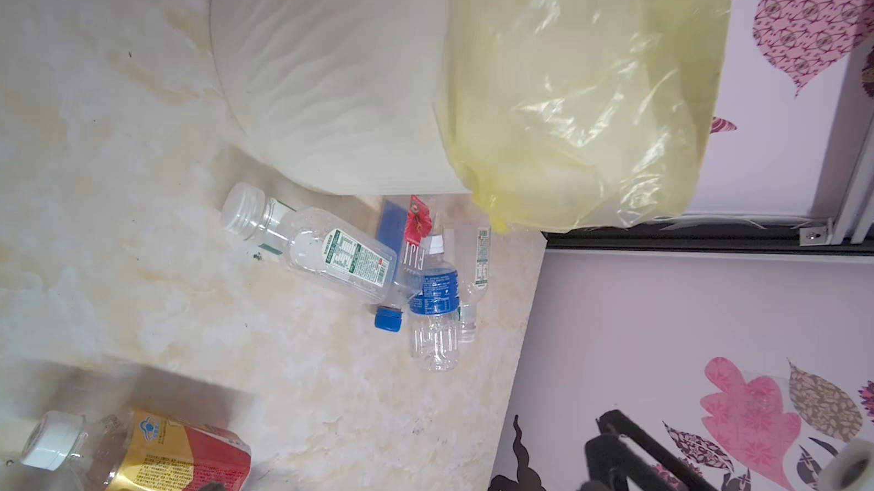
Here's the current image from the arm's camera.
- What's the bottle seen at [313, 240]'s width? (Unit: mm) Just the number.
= 55
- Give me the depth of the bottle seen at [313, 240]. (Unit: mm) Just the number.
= 320
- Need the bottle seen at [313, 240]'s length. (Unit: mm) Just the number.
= 164
